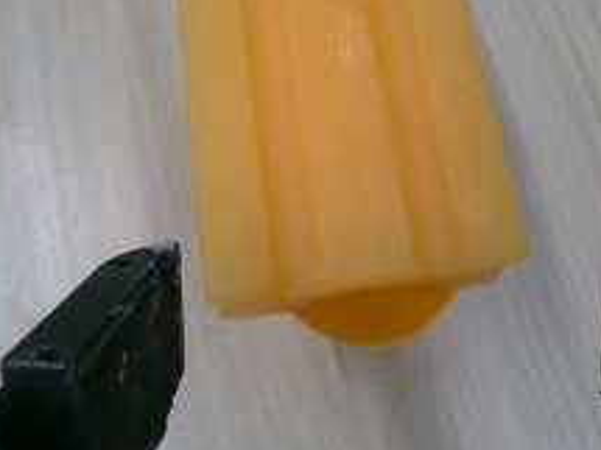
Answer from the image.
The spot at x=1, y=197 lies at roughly 230 mm from the camera.
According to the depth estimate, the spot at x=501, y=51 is 245 mm from the camera.
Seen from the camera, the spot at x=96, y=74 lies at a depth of 245 mm.
